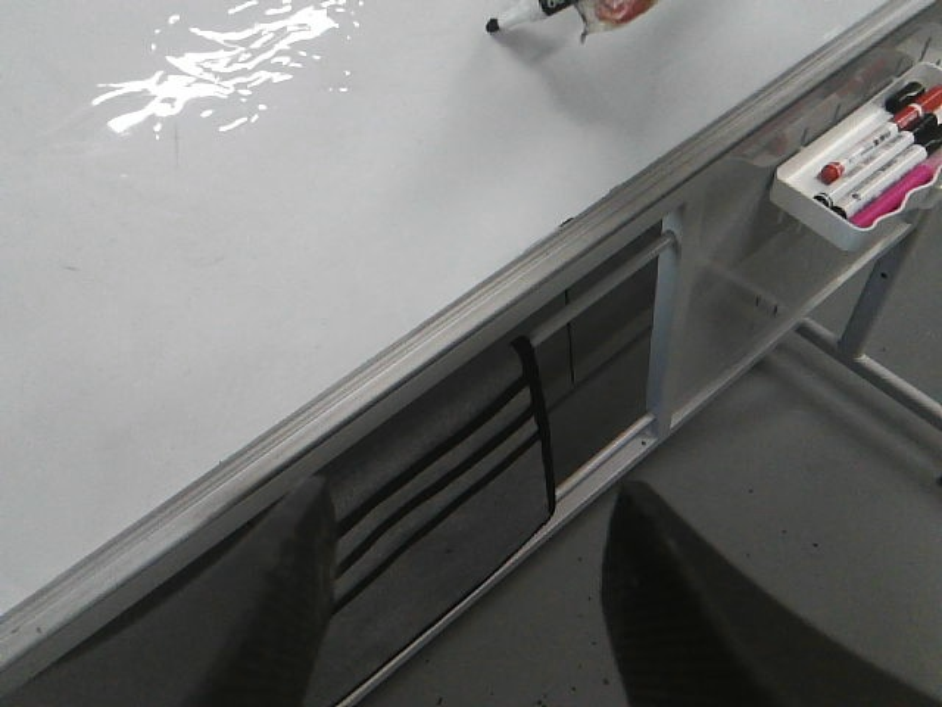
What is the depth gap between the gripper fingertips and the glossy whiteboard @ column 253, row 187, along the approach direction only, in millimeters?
210 mm.
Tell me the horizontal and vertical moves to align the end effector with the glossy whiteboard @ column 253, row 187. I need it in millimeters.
Left by 88 mm and up by 18 mm.
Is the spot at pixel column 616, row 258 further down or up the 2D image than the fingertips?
Up.
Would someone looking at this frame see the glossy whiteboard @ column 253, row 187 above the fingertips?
Yes.
